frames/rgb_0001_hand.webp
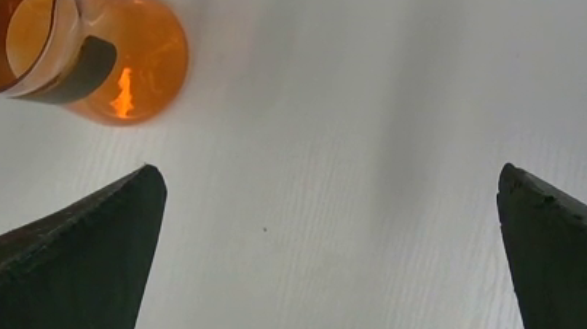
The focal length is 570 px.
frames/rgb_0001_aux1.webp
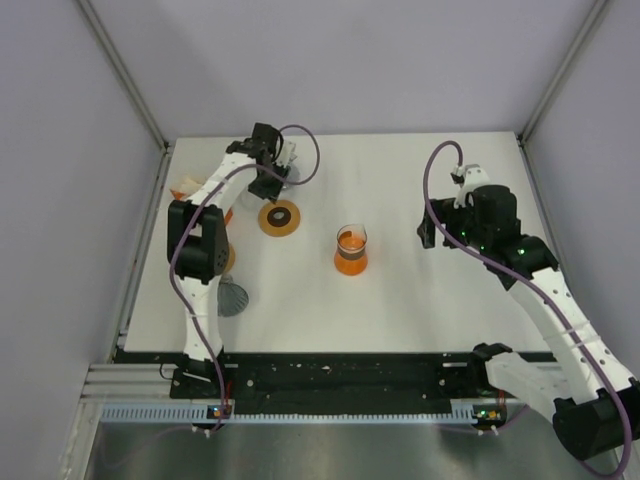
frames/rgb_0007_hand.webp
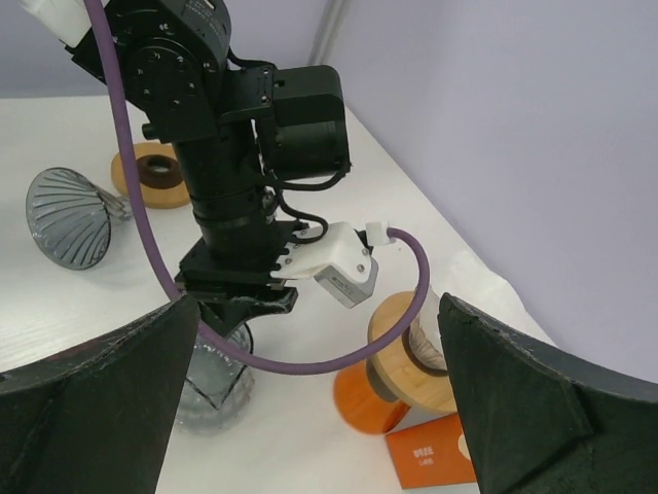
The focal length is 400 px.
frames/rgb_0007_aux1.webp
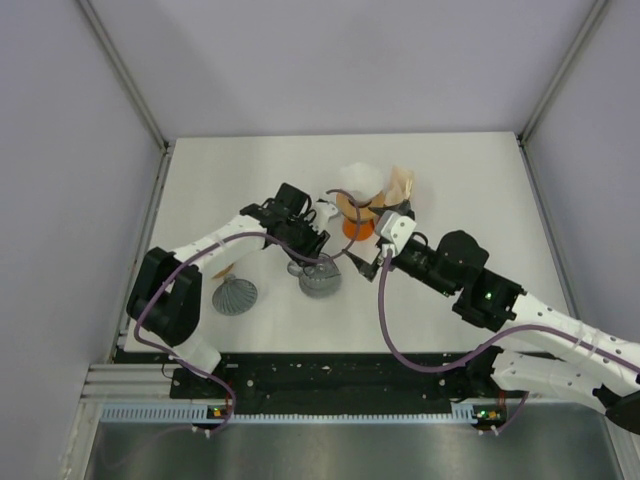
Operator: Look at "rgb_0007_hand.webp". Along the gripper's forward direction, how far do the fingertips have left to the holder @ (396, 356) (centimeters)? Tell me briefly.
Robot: Looks like 7.6 centimeters.
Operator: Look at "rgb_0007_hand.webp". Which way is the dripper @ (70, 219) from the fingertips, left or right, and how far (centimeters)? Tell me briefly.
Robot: 29.0 centimeters to the left or so.
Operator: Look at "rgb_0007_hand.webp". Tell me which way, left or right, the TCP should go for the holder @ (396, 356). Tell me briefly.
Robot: My answer: right.
